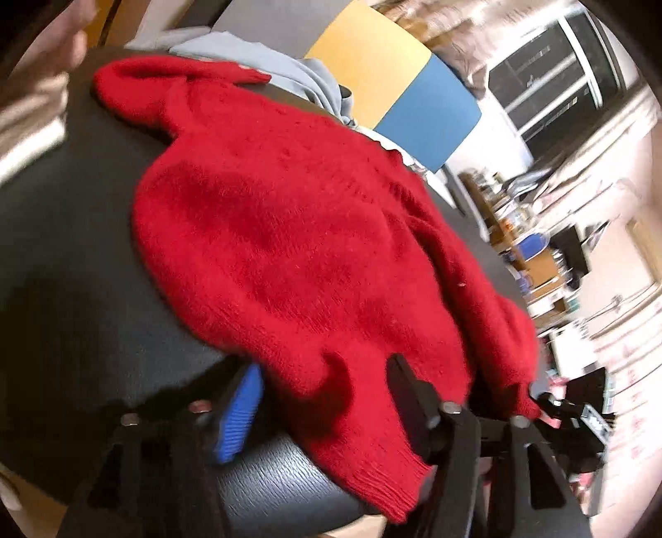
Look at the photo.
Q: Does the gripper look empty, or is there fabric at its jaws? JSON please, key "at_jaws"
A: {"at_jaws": "red knit fabric"}
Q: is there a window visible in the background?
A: Yes, there's a window with dark panes at the upper right.
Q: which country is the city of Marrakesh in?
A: Morocco
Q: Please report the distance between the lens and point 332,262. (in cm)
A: 15.6
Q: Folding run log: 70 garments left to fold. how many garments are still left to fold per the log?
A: 70 garments
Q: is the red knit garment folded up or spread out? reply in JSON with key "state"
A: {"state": "spread out"}
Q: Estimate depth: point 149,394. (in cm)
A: 8.5
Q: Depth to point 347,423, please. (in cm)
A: 11.8
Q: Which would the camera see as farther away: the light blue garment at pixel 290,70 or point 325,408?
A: light blue garment at pixel 290,70
